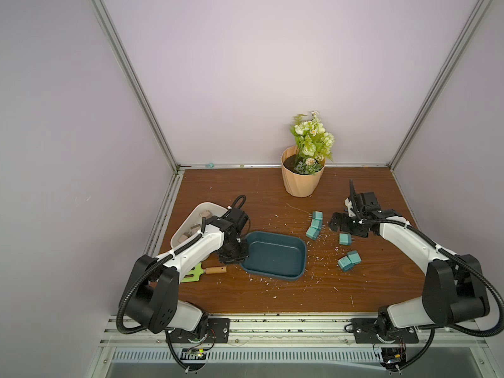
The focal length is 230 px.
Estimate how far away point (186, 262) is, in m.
0.485
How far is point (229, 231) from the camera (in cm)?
63.3
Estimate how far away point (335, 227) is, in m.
0.820
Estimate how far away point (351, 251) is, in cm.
91.0
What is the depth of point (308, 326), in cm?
76.8
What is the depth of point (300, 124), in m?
0.936
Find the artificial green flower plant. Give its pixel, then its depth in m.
(314, 145), 0.924 m
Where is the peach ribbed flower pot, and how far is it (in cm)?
(296, 184), 99.9 cm
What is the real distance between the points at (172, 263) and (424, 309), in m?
0.533
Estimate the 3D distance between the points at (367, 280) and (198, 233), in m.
0.659
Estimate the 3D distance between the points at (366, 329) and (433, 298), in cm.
38.4
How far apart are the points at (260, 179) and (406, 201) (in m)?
0.744
